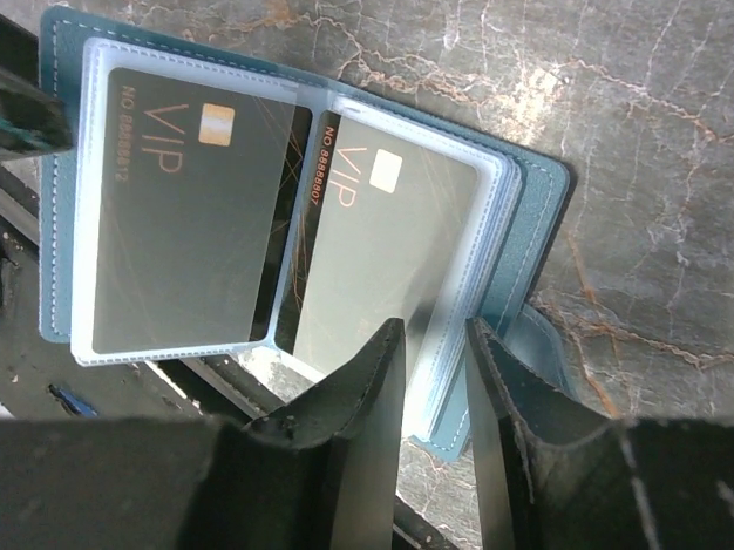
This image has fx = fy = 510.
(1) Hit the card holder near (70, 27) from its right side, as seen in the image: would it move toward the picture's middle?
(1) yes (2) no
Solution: 2
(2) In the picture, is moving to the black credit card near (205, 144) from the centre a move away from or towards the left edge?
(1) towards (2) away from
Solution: 1
